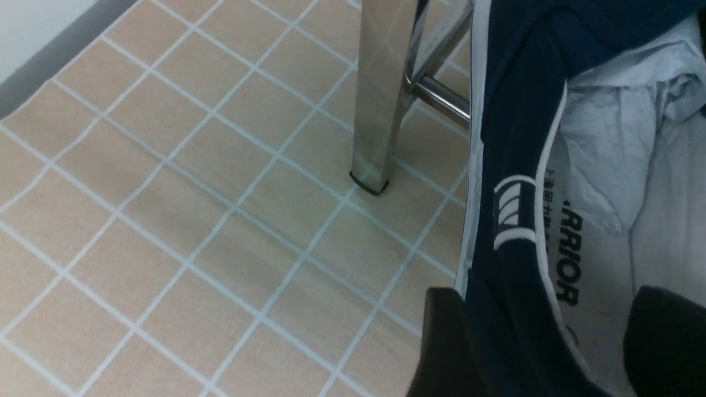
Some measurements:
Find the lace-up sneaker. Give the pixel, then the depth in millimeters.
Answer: I can't tell, because I don't see any lace-up sneaker.
